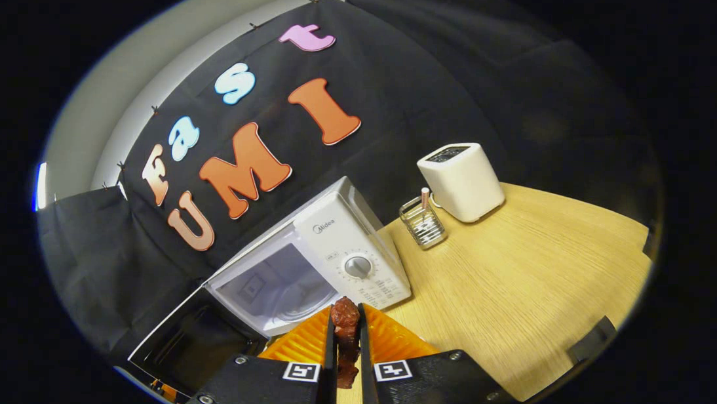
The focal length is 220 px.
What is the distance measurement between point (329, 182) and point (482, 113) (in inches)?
26.08

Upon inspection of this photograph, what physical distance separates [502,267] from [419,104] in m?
0.65

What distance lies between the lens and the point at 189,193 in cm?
72.1

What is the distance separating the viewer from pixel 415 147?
2.291 feet

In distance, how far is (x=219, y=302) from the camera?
1.142 feet

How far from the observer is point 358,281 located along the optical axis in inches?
11.75

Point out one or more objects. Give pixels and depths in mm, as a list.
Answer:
- food (344,332): 97 mm
- table (512,286): 202 mm
- microwave oven (343,260): 293 mm

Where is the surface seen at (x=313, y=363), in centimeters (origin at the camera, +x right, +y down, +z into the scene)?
(-1.9, 8.1, 6.6)

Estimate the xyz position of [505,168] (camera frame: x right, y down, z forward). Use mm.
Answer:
(588, -157, 678)

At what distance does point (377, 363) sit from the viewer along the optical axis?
6.3 cm

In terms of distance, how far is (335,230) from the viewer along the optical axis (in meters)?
0.28

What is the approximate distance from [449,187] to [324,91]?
0.57 metres

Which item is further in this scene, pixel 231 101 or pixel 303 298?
pixel 231 101

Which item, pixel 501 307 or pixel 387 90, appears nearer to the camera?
pixel 501 307

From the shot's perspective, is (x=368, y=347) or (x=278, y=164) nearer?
(x=368, y=347)

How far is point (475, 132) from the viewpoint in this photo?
665mm

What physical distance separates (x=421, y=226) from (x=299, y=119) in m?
0.57

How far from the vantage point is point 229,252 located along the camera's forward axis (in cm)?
79.5
